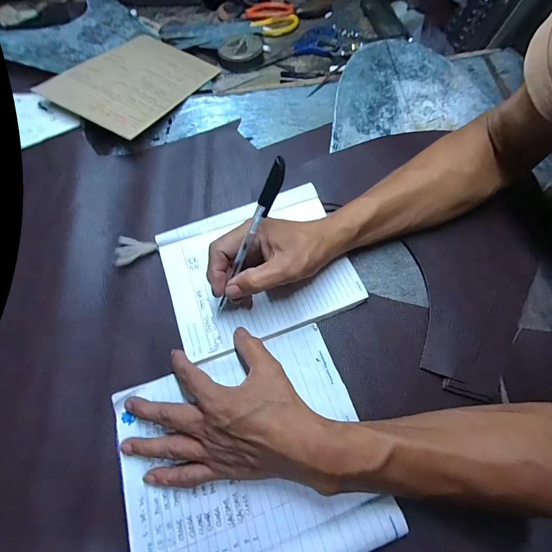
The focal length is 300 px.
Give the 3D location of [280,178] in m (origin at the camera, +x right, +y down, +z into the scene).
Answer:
(0.004, -0.079, 0.248)

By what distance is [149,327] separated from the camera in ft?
1.040

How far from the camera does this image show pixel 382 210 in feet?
1.021

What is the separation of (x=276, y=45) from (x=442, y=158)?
413mm

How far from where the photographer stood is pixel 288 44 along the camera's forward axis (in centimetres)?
54.8

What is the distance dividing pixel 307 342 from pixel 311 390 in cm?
4.5

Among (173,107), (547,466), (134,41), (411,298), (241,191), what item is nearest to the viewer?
(547,466)

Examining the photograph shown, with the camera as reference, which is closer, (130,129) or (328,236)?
(328,236)

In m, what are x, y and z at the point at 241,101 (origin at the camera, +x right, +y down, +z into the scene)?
(-0.053, -0.263, 0.460)

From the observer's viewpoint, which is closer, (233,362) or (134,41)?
(233,362)

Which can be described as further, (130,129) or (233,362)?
(130,129)

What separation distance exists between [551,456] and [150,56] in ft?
2.214

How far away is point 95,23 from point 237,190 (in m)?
0.417

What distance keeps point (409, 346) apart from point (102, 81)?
21.01 inches

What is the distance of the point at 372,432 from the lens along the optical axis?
23.0 centimetres

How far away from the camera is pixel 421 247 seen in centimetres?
36.0

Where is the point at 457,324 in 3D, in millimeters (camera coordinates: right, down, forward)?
(192, 51, 322)

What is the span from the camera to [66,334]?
0.308 metres

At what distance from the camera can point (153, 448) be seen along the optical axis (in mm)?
259

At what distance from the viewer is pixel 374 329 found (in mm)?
325

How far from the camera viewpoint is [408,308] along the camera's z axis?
33.3 cm

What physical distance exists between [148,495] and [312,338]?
0.196 m

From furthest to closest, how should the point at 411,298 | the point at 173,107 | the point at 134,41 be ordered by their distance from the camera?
the point at 134,41 > the point at 173,107 > the point at 411,298
